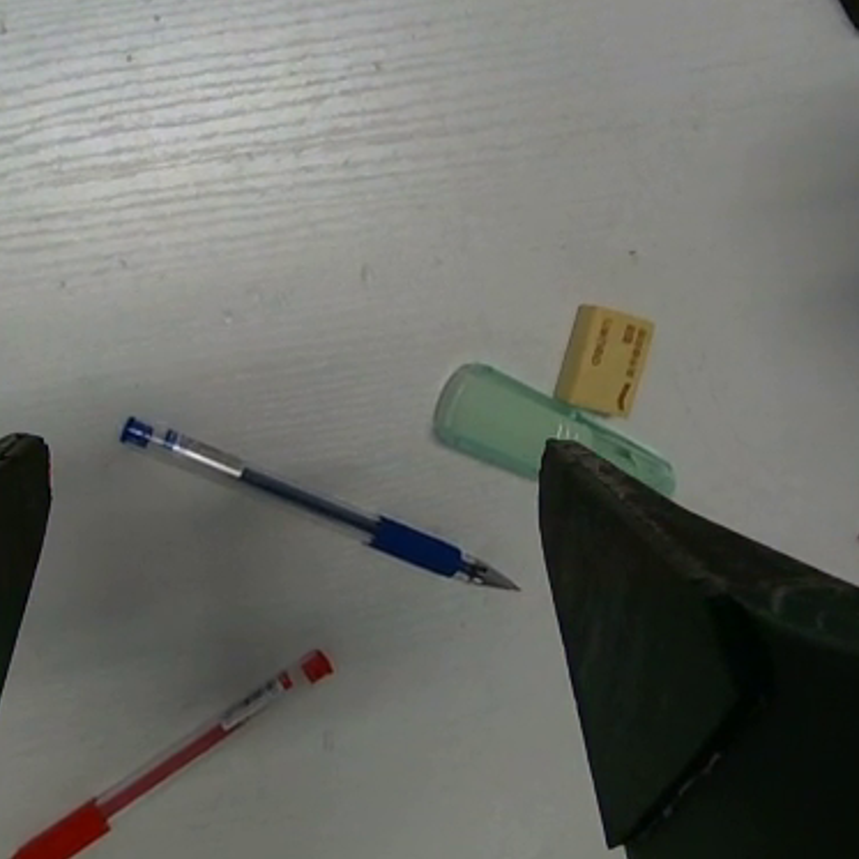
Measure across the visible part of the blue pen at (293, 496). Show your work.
True size: about 13.7 cm
Edge pixels: (124, 426), (515, 589)
Size in pixels = sqrt((515 - 124)^2 + (589 - 426)^2) = 424 px
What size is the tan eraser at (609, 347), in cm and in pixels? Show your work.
True size: about 3.2 cm
Edge pixels: (591, 408), (620, 311)
Size in pixels = sqrt((620 - 591)^2 + (408 - 311)^2) = 101 px
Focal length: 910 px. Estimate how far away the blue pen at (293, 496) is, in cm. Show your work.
Distance from the camera = focal length * true size / size in pixels = 910 * 13.7 / 424 = 29.4 cm
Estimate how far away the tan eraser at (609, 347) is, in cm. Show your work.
Distance from the camera = focal length * true size / size in pixels = 910 * 3.2 / 101 = 28.8 cm
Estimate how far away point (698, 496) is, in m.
0.31
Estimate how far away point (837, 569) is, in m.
0.32
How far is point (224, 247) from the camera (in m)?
0.27
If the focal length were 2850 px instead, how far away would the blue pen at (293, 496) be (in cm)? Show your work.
Distance from the camera = focal length * true size / size in pixels = 2850 * 13.7 / 424 = 92.1 cm
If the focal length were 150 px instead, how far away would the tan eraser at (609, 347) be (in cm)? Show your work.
Distance from the camera = focal length * true size / size in pixels = 150 * 3.2 / 101 = 4.8 cm
